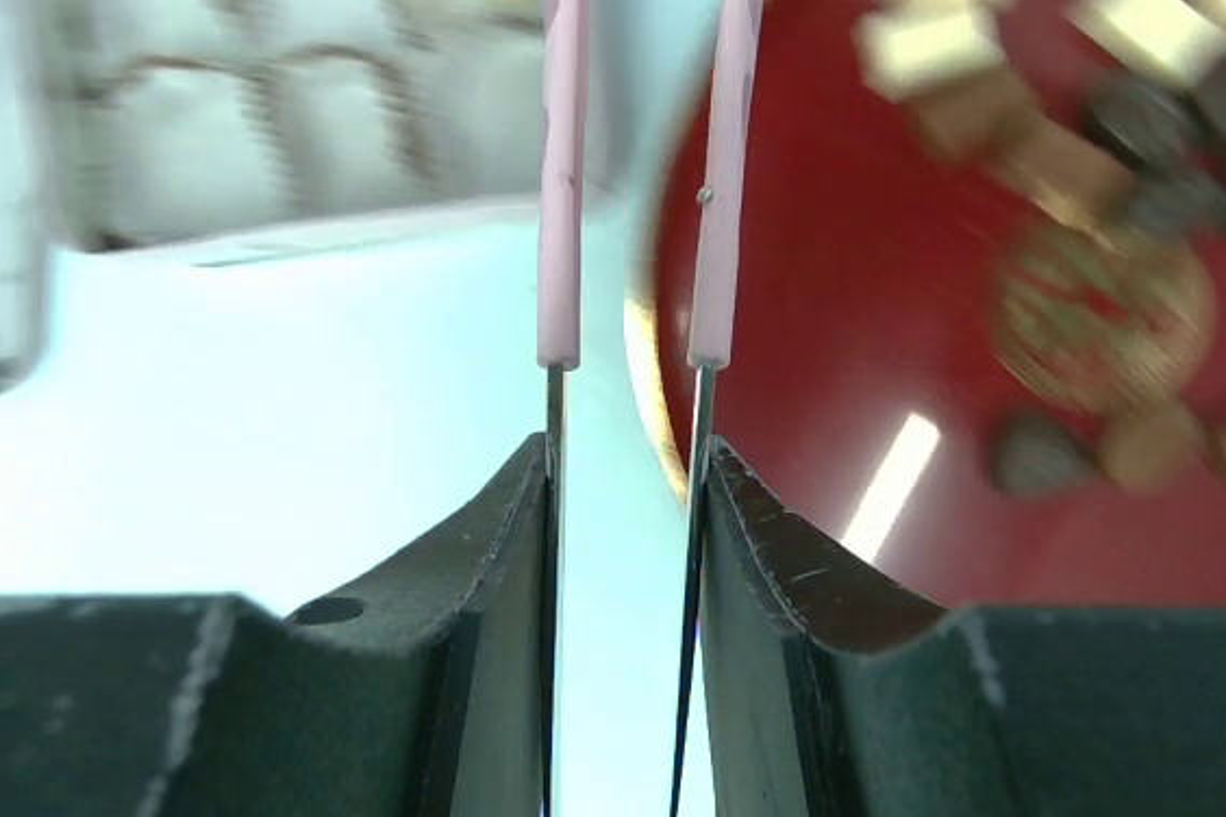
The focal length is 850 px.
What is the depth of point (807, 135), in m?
0.287
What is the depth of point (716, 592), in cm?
10.4
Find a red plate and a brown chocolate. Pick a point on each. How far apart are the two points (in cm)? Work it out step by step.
Red plate: pixel (877, 244), depth ≈ 28.7 cm
Brown chocolate: pixel (1148, 446), depth ≈ 26.6 cm
Offset in the image plane ≈ 10.4 cm
Depth offset = 28.7 − 26.6 = 2.1 cm
Distance = √(offset in the image plane² + depth offset²) = √(10.4² + 2.1²) = 10.6 cm
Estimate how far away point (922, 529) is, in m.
0.292
